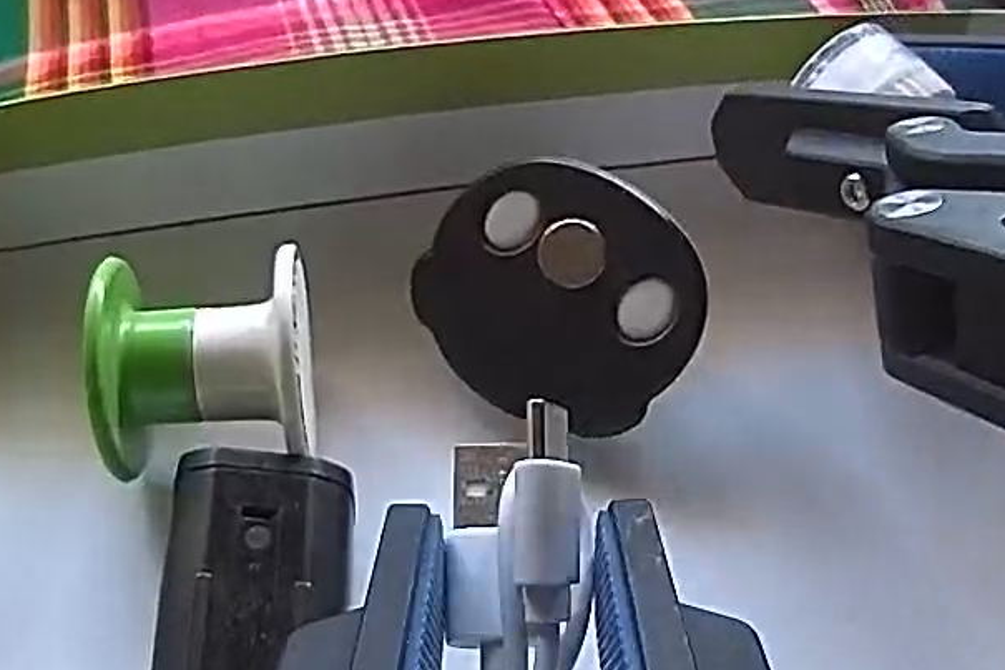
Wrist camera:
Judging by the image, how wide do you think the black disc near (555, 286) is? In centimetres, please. 4.5 centimetres
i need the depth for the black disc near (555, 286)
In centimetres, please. 15.7 centimetres
